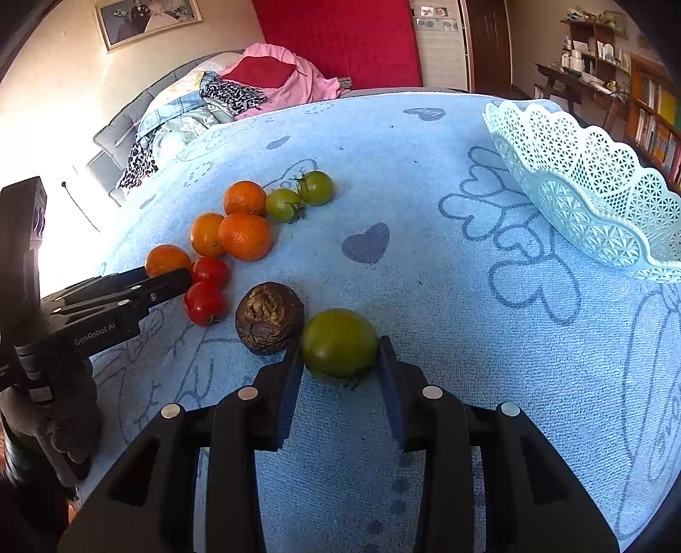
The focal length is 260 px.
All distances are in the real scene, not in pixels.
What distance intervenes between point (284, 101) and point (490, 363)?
1594 mm

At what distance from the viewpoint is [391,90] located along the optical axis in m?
1.63

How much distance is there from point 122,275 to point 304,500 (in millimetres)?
211

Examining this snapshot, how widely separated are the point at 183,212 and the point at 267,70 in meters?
1.73

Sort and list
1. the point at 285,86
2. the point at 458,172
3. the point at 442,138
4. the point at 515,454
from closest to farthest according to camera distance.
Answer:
the point at 515,454 → the point at 458,172 → the point at 442,138 → the point at 285,86

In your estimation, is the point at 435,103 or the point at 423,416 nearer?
the point at 423,416

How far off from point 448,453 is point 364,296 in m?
0.10

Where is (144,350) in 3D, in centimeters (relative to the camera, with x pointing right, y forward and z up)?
(-15.1, 15.8, -5.6)

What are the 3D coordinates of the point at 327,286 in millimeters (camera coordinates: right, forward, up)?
(-6, 158, -5)

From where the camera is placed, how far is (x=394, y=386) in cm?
8.3

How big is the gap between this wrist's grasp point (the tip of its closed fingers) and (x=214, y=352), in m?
0.08

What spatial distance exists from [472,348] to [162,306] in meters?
0.22

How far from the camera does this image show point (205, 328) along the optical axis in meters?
0.16

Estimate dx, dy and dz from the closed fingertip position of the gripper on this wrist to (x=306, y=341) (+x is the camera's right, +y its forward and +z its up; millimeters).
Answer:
(-15, -17, 9)

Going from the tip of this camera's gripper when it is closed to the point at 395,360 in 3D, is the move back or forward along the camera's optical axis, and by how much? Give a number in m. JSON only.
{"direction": "back", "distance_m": 0.032}

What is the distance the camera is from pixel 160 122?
2.747ft

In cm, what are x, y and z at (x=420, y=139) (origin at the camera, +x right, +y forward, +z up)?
(9.1, 25.0, 15.4)

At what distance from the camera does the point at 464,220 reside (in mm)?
164

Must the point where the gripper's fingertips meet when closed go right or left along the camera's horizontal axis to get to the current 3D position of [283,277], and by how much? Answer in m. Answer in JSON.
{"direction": "left", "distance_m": 0.037}

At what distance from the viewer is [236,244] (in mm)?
165

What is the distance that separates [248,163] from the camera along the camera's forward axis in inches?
11.99

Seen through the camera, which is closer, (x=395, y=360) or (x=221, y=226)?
(x=395, y=360)

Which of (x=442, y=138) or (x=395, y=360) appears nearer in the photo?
(x=395, y=360)

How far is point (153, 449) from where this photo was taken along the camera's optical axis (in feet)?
0.16

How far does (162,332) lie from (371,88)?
309.4 cm

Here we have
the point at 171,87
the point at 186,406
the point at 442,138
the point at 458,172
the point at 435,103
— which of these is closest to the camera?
the point at 186,406

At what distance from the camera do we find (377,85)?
2.29 m
